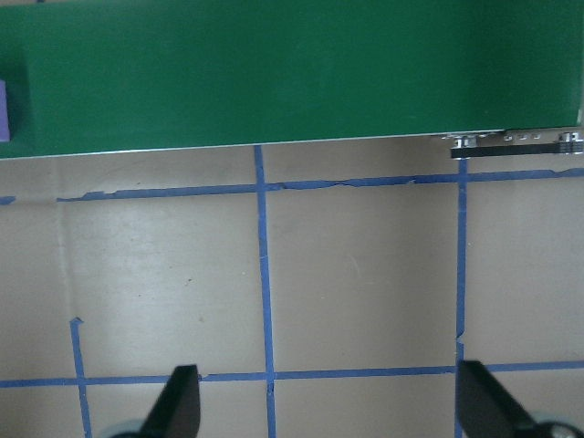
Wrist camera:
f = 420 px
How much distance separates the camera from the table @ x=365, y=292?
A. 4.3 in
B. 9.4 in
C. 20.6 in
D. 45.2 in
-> C.
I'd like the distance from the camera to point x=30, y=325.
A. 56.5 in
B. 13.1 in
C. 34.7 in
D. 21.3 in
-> D.
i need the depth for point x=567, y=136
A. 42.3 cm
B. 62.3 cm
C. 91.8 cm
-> A.
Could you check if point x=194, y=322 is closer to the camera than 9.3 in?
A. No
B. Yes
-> A.
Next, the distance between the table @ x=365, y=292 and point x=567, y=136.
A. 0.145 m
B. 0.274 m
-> B.
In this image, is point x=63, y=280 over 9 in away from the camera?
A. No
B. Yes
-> B.
